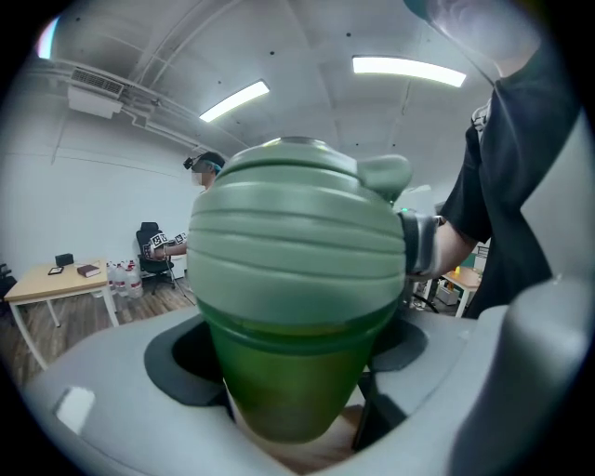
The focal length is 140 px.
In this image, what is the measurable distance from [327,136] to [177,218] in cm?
425.7

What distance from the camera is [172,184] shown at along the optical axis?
2285 millimetres

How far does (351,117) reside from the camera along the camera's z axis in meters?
2.466

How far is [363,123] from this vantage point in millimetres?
2573

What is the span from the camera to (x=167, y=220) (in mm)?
2311

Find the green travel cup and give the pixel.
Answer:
(283, 394)

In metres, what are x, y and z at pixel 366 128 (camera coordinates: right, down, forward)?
(1.808, -2.662, 2.750)

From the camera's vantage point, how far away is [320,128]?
3.030 meters

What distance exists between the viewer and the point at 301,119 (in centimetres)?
272.6

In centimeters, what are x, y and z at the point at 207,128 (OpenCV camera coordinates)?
(-202.6, -251.5, 250.1)

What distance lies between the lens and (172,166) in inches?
86.57

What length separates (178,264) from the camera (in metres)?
2.409
